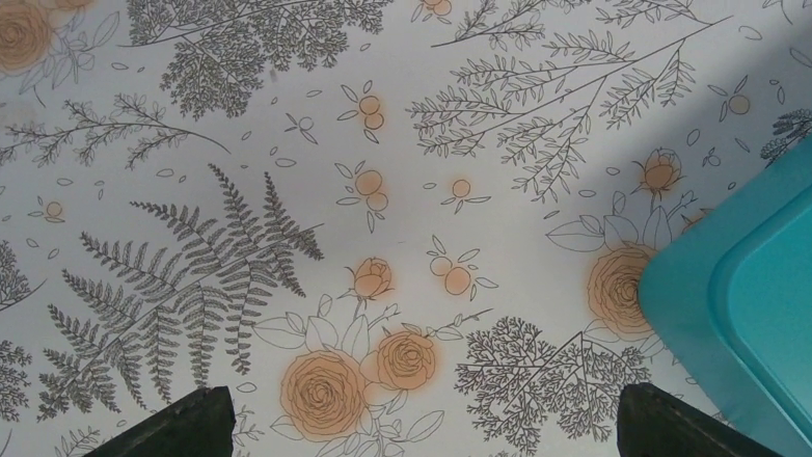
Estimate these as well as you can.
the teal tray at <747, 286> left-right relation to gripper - right
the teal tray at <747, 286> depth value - 14.3cm
